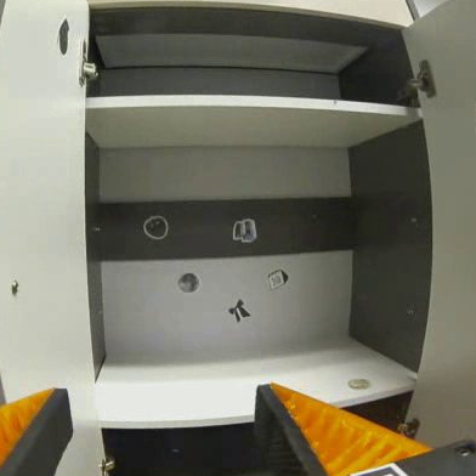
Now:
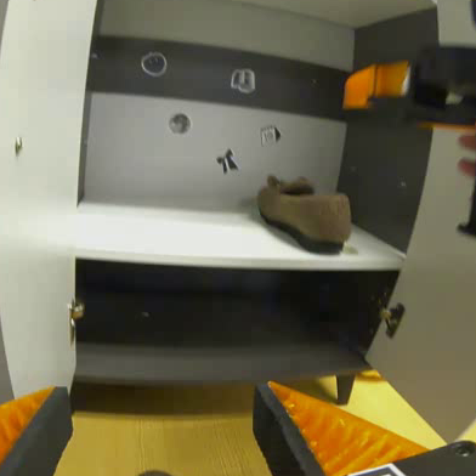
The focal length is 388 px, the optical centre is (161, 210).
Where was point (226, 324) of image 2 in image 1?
[256, 458]
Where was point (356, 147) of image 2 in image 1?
[364, 274]
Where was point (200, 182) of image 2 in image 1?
[216, 336]
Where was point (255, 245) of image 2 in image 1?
hidden
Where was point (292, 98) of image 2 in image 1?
[294, 239]
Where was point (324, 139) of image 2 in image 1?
[331, 271]
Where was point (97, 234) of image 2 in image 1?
[121, 405]
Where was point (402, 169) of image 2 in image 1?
[408, 296]
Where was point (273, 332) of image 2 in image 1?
hidden
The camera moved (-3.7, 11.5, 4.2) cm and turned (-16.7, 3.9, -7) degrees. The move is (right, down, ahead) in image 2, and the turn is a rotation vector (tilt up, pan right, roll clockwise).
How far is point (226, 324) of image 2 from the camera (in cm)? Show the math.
Match in image 1: (256, 458)
Lens distortion: too large to triangulate
Estimated depth ≈ 64.1 cm
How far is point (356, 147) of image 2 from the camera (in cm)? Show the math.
Match in image 1: (364, 274)
Lens distortion: too large to triangulate
Estimated depth ≈ 66.4 cm
